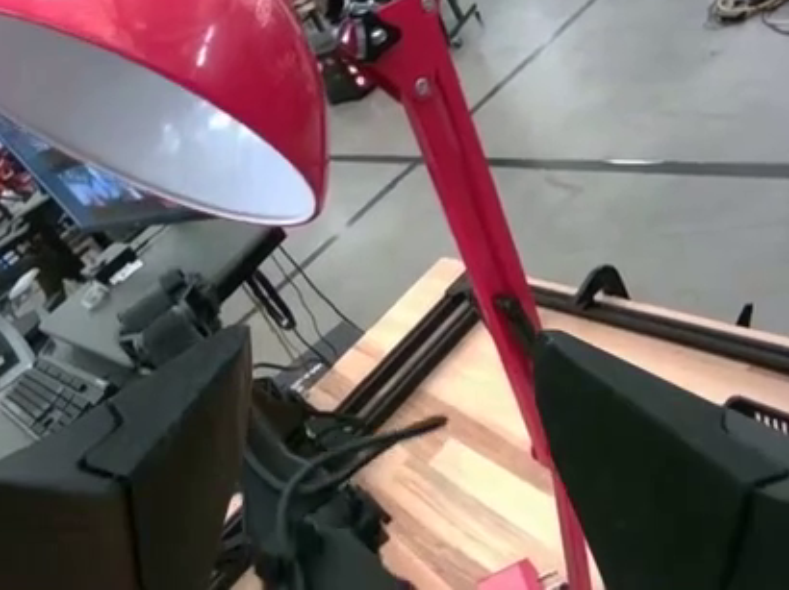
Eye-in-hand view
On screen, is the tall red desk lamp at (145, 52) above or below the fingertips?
Above.

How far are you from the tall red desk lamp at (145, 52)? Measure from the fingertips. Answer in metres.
0.085 m.

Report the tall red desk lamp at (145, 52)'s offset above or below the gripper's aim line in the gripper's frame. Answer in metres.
0.048 m up.

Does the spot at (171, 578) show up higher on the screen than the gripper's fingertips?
No.

